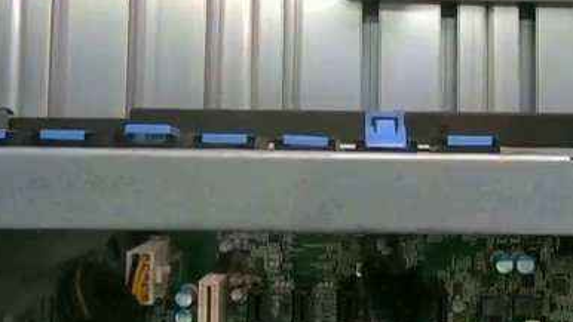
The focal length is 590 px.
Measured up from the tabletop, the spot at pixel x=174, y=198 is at 7 inches.
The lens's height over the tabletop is 12 inches.
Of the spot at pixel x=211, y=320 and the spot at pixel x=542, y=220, the spot at pixel x=542, y=220 is higher.
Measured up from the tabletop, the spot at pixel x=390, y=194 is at 7 inches.
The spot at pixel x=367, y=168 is 7 inches above the tabletop.
